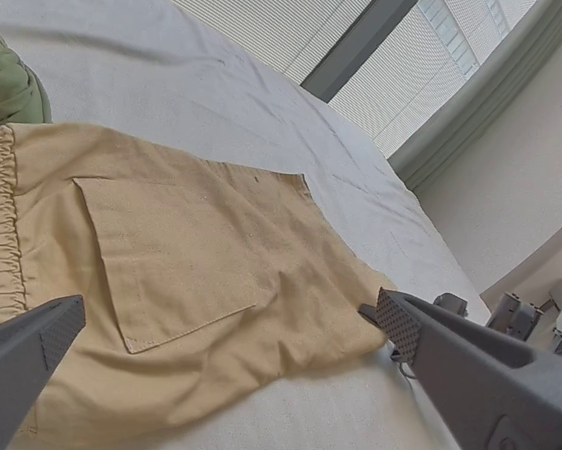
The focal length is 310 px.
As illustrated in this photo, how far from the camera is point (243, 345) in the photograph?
0.230m

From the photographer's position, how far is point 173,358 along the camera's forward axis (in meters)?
0.171

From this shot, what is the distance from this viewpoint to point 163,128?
352 mm

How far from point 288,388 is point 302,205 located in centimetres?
25.9

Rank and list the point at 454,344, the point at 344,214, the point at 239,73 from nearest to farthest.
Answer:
the point at 454,344, the point at 344,214, the point at 239,73

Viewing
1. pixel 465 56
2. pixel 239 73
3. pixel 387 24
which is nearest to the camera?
pixel 239 73

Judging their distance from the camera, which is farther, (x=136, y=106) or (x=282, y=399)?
(x=136, y=106)

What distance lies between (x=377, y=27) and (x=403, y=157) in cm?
79.2

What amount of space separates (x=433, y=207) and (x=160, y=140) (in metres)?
2.004

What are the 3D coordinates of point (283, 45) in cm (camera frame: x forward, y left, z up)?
(121.3, -3.1, 76.5)

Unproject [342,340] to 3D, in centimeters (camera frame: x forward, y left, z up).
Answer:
(32.1, -6.2, -11.6)

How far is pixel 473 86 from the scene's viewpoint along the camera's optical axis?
60.84 inches

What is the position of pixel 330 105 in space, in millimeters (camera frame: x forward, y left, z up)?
(1458, -252, 565)

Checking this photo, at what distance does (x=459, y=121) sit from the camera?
1.681m

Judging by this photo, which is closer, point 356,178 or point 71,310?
point 71,310

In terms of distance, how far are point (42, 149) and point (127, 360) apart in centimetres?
12.9

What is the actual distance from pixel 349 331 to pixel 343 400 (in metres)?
0.070

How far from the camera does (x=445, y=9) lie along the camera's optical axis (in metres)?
1.226

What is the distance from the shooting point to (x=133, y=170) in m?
0.232

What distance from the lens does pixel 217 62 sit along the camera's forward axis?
652 mm

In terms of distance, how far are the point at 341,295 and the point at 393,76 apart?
56.18 inches

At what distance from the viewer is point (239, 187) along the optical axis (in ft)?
1.193

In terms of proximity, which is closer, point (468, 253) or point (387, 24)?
point (387, 24)
